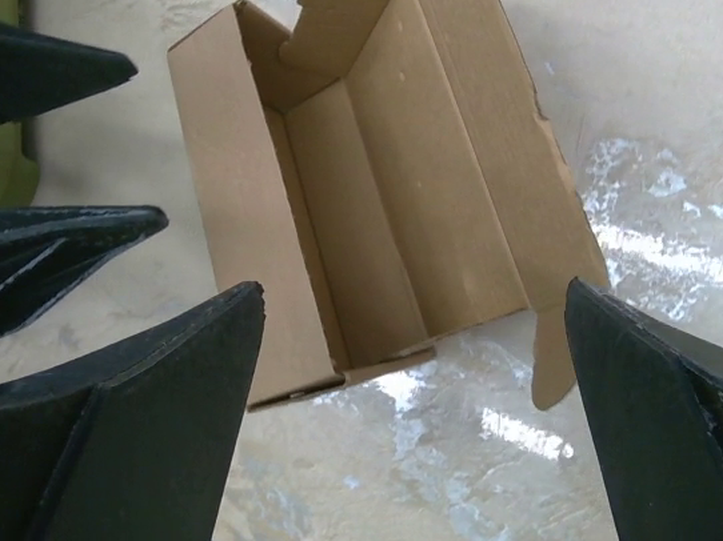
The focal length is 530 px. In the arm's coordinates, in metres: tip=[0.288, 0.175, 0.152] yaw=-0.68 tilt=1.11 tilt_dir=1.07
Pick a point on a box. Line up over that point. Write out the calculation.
Box: at (383, 177)
Going straight down, the gripper lands at: (484, 308)
Offset right in the image: about -0.063 m
Offset up in the image: about 0.076 m
Image right, in the arm's axes = (cos(yaw), sin(yaw)) = (cos(-0.68), sin(-0.68)) = (0.778, -0.629)
Image up, in the arm's axes = (-sin(yaw), cos(yaw)) = (0.629, 0.778)
Move = offset right * image right + offset up * image up = -0.063 * (0.778, -0.629) + 0.076 * (0.629, 0.778) = (-0.001, 0.099) m
Goal = tip + move = (0.288, 0.175) + (-0.001, 0.099) = (0.287, 0.274) m
Distance to move = sqrt((-0.001)^2 + 0.099^2) = 0.099 m
Lined up to begin with (within 0.02 m)? 0.099 >= 0.02, so no
